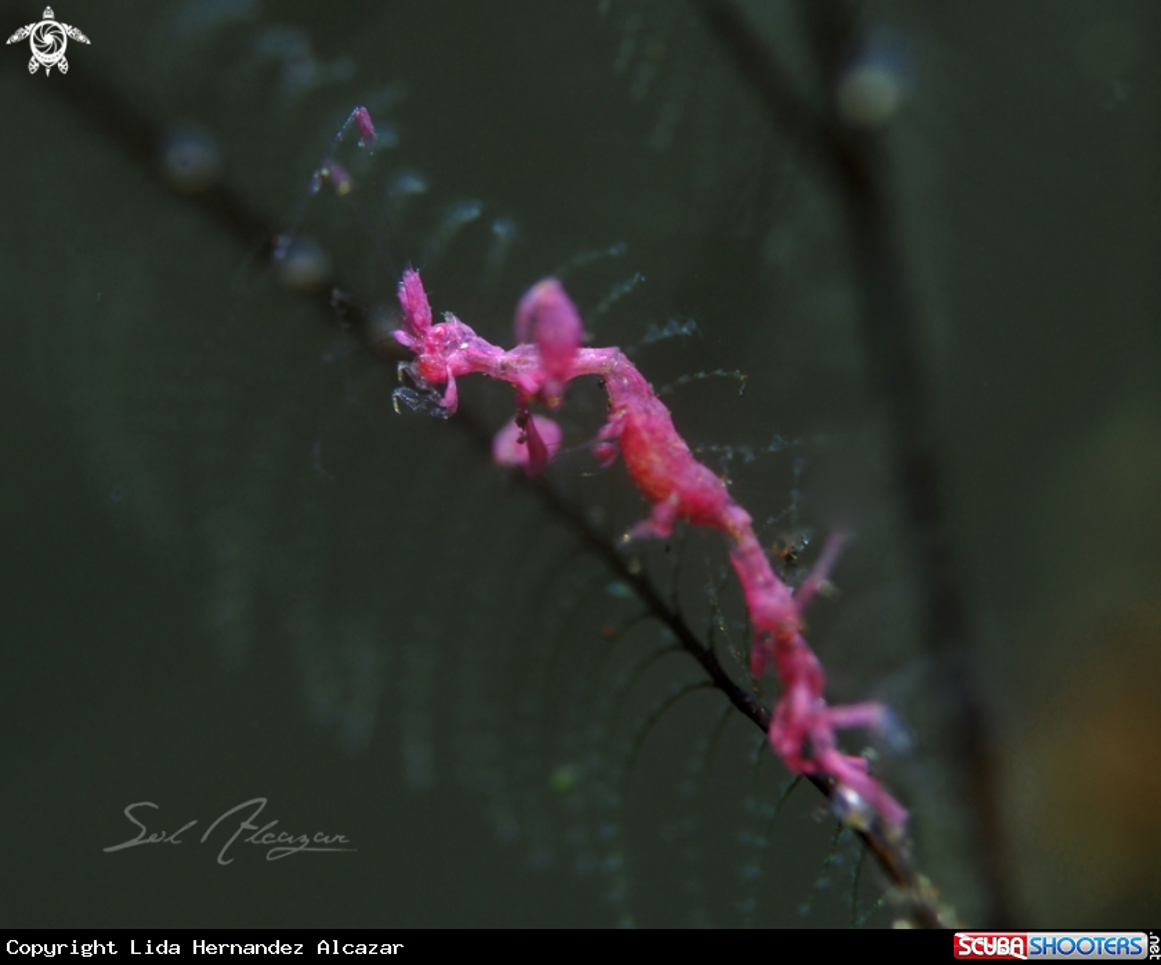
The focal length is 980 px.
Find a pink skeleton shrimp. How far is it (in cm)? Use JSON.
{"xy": [669, 506], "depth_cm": 1.7}
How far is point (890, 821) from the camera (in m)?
0.017
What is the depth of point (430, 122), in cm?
2.4
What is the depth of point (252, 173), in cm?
2.2
